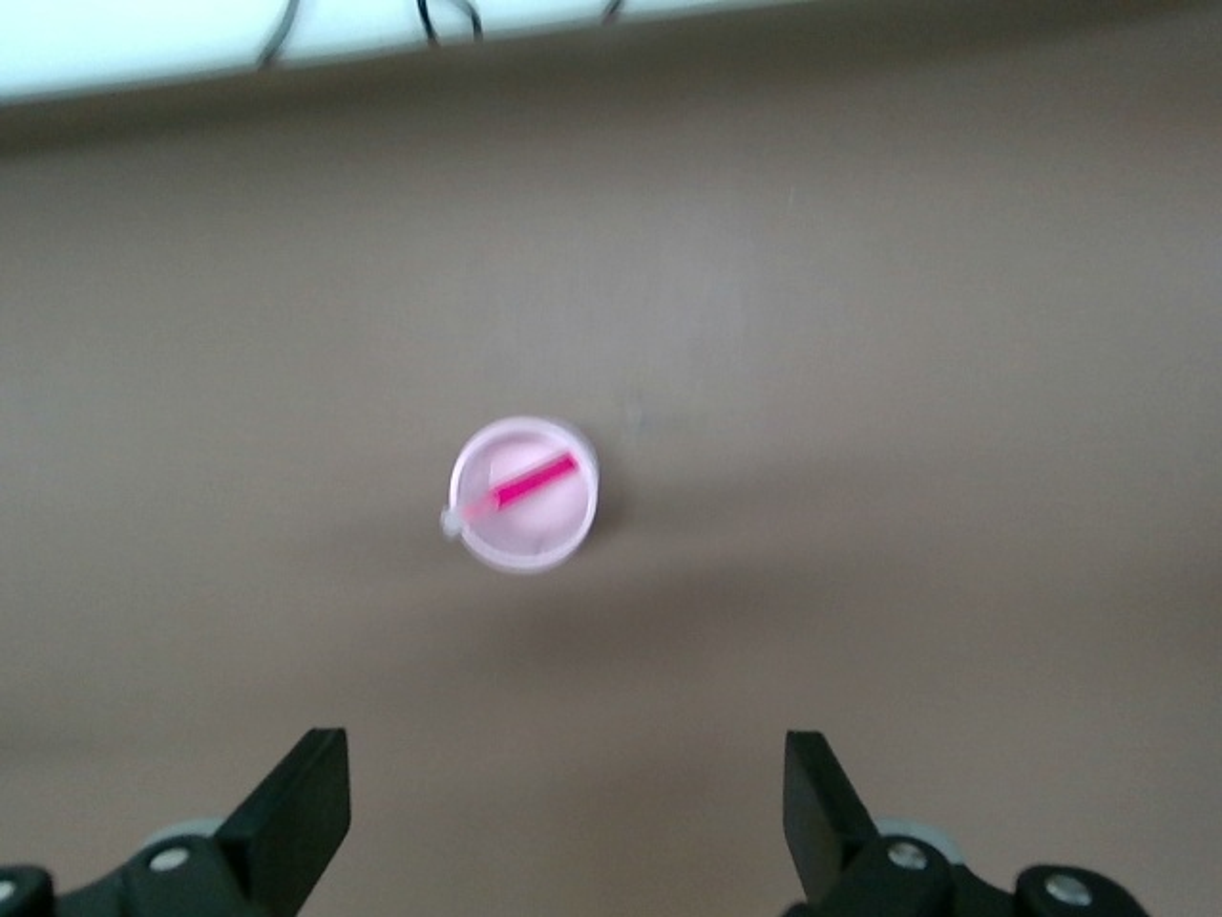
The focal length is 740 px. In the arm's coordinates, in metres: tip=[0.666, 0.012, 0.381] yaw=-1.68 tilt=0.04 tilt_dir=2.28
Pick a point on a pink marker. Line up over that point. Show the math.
Pink marker: pixel (554, 469)
Going straight down, the gripper lands at: (617, 489)
Offset right in the image ≈ -0.042 m
Offset up in the image ≈ 0.020 m
Image right, in the arm's axes = (cos(yaw), sin(yaw)) = (cos(-1.68), sin(-1.68)) = (-0.109, -0.994)
Image up, in the arm's axes = (-sin(yaw), cos(yaw)) = (0.994, -0.109)
Move = offset right × image right + offset up × image up = -0.042 × (-0.109, -0.994) + 0.020 × (0.994, -0.109) = (0.024, 0.040) m
Target = tip + move = (0.666, 0.012) + (0.024, 0.040) = (0.690, 0.052) m
Length of the move = √(0.024² + 0.040²) = 0.047 m
Lined up before the move (within 0.02 m)? 0.047 ≥ 0.02, so no
